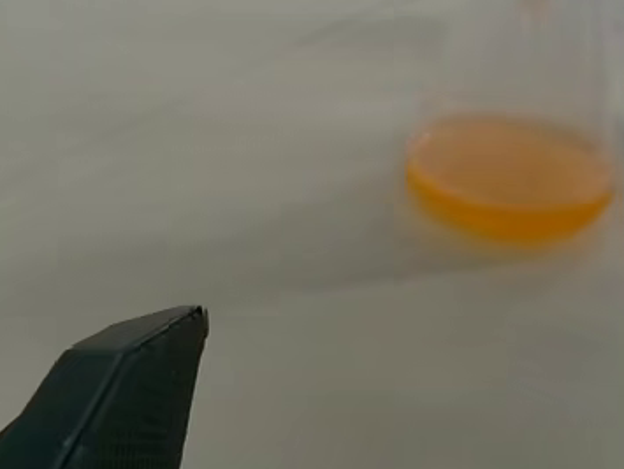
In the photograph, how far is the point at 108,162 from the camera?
0.320 meters

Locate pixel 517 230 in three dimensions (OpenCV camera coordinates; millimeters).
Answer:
(78, -1, 257)

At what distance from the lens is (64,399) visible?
0.228 feet

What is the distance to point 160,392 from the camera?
0.269 ft

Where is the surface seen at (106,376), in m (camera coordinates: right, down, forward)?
(-0.021, 0.015, 0.072)

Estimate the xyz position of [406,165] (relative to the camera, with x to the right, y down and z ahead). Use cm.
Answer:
(4.1, -2.9, 29.7)

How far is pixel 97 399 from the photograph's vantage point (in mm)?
68

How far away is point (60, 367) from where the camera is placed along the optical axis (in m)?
0.076

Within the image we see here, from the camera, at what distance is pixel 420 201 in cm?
28.1

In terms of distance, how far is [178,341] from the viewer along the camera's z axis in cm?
9.1

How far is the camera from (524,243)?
0.843 feet

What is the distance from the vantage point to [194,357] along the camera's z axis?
98 millimetres
